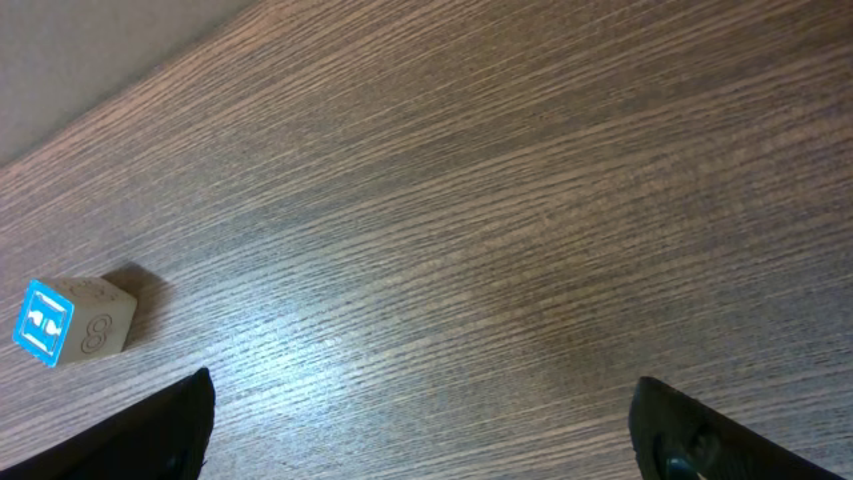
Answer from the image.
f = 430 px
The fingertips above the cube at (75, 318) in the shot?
no
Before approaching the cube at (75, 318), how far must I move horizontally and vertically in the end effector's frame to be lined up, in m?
0.145 m left / 0.033 m down
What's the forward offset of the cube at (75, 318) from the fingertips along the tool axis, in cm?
7.5 cm
